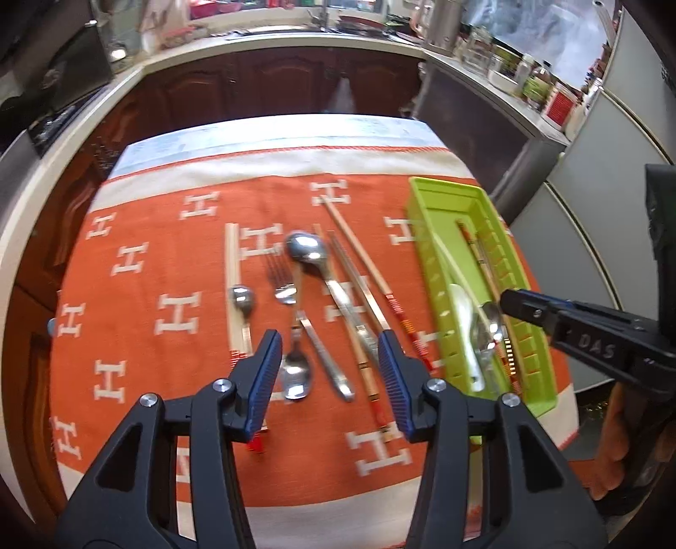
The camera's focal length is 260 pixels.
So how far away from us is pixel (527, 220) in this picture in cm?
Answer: Roughly 59.4 cm
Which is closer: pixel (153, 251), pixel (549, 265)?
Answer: Pixel (153, 251)
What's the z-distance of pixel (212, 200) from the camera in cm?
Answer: Roughly 31.0 cm
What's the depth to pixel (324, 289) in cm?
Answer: Roughly 26.1 cm
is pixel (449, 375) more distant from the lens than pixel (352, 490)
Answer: Yes
